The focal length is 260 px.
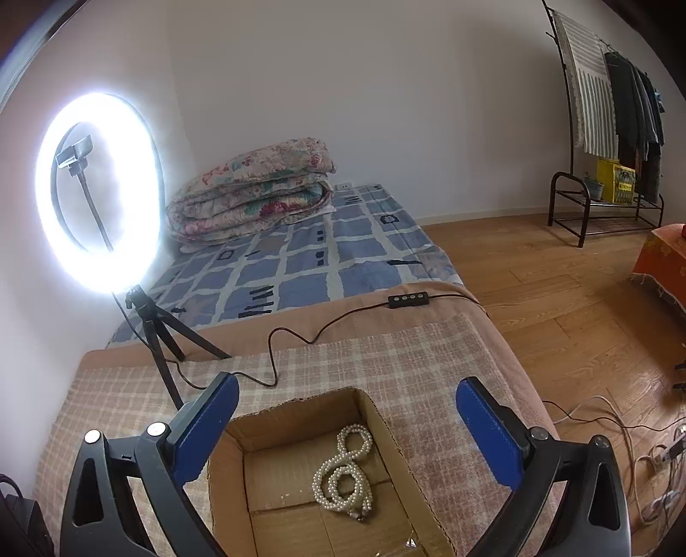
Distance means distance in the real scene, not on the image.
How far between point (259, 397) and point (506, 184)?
1799 mm

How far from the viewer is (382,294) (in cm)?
47.8

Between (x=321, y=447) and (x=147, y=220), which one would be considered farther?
(x=321, y=447)

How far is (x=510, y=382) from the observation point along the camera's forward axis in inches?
10.63

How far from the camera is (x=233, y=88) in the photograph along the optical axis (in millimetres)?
992

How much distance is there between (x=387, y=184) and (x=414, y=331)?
123.8 centimetres

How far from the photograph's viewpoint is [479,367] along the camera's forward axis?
299 mm

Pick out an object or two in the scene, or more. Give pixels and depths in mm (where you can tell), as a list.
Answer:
- box (300,420): 259 mm
- necklace (343,476)
- ring light (99,193)

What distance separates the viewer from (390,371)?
1.100ft

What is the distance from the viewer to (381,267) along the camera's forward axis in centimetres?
59.1

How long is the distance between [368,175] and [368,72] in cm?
61.3

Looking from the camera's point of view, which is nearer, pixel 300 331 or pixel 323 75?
pixel 300 331

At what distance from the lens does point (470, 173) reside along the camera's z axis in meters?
1.348

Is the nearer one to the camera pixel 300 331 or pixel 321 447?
pixel 321 447

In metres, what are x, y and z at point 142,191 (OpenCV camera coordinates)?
(-0.199, -0.104, 0.187)

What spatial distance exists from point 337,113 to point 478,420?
58.05 inches

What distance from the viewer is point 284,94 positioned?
1.059 m

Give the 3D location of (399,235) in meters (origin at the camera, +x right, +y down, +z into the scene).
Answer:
(0.155, -0.177, 0.729)
